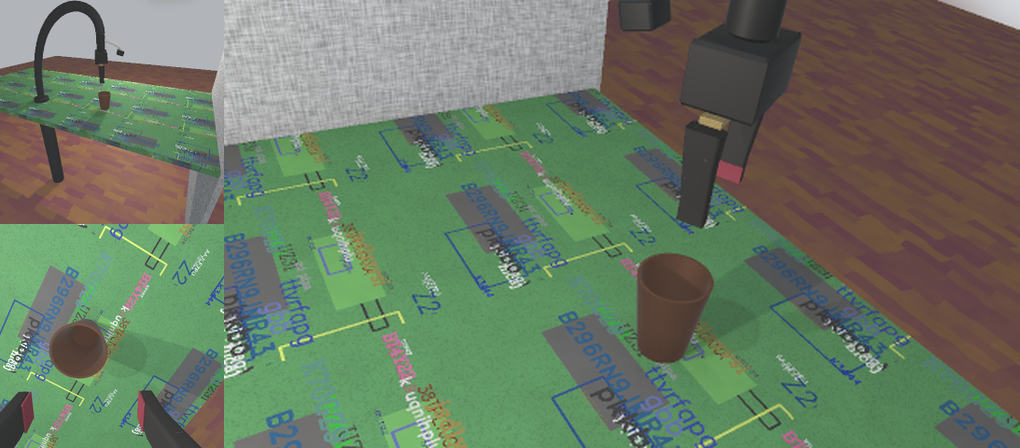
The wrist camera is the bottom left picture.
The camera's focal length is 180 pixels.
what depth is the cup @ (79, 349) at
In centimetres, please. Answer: 28.9 centimetres
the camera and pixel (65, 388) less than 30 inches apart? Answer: yes
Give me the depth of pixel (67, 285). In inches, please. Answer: 11.1 inches
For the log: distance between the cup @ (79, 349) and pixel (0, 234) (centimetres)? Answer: 21.1 centimetres
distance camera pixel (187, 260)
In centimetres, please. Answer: 27.9 centimetres
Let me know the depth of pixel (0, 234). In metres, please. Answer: 0.258 metres
